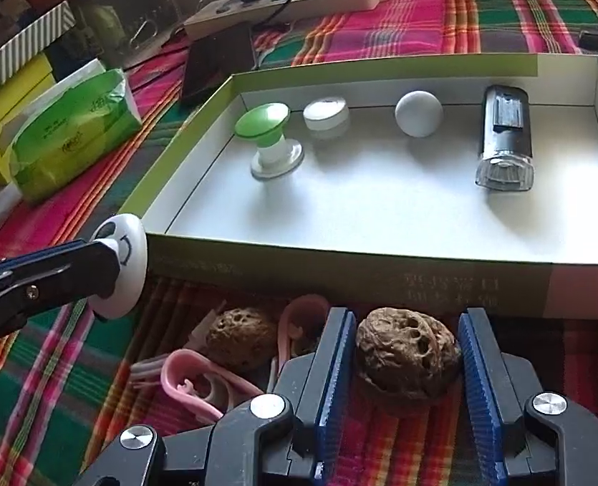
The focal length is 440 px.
The image puts the spot at pixel (477, 64) at a depth of 22 centimeters.
The spot at pixel (175, 66) and the spot at pixel (343, 169) are 32 centimeters apart.
Seen from the camera, of the spot at pixel (266, 336) and the spot at pixel (259, 212) the further one is the spot at pixel (259, 212).
The spot at pixel (175, 66) is at a depth of 46 centimeters.
